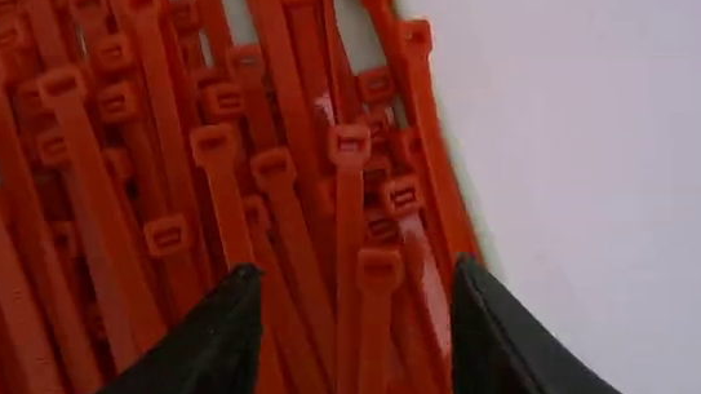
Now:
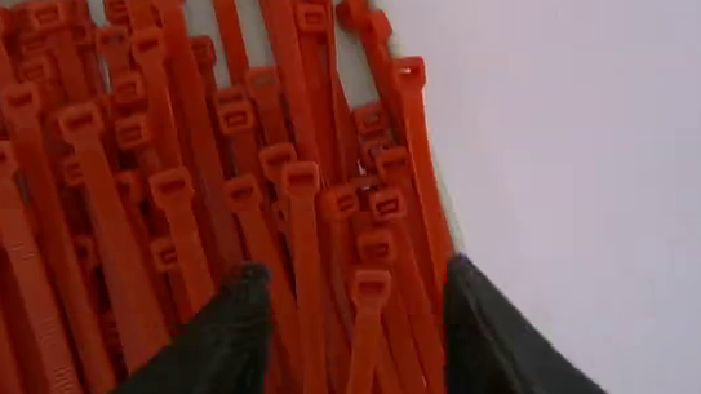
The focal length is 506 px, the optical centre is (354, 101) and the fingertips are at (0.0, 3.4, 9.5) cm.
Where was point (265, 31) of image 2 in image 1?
[246, 5]
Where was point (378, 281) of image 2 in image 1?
[386, 264]
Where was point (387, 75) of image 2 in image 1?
[393, 38]
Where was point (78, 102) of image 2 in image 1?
[58, 66]
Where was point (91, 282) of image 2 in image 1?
[72, 273]
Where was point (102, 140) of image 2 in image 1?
[87, 108]
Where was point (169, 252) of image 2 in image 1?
[165, 235]
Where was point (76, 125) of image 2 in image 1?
[58, 91]
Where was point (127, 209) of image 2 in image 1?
[116, 189]
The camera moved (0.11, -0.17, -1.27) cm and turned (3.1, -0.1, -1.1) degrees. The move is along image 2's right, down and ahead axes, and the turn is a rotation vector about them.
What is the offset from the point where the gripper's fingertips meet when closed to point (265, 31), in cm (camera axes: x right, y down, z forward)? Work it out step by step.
Same point in image 1: (246, 5)
Lens distortion: too large to triangulate
Estimated depth ≈ 14.5 cm
Right of the camera = (x − centre x) × depth ÷ focal length = (265 − 354) × 14.5 ÷ 506 = -2.6 cm
Down from the camera = (y − centre y) × depth ÷ focal length = (31 − 101) × 14.5 ÷ 506 = -2.0 cm
Offset = (right, down, depth) − fingertips = (-2.6, -2.0, 14.5) − (0.0, 3.4, 9.5) = (-2.6, -5.4, 5.0) cm
Between the fingers? no
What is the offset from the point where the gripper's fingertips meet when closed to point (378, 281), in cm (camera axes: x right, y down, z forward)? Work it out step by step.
Same point in image 1: (386, 264)
Lens distortion: small
Without the rotation = (386, 264) rotated by (-3.1, 0.1, 1.1) degrees = (384, 295)
Shift in y = 295 − 281 = 14 px
Pixels from centre = 295 − 101 = 194 px
Depth = (focal length × move down − pixels from centre × move ahead) ÷ shift = (506 × (-0.17) − 194 × (-1.27)) ÷ 14 = (-86.02 − (-246.38)) ÷ 14 = 160.36 ÷ 14 = 11.5 cm
Right of the camera = (x − centre x) × depth ÷ focal length = (378 − 354) × 11.5 ÷ 506 = 0.5 cm
Down from the camera = (y − centre y) × depth ÷ focal length = (281 − 101) × 11.5 ÷ 506 = 4.1 cm
Offset = (right, down, depth) − fingertips = (0.5, 4.1, 11.5) − (0.0, 3.4, 9.5) = (0.5, 0.7, 2.0) cm
Between the fingers? maybe
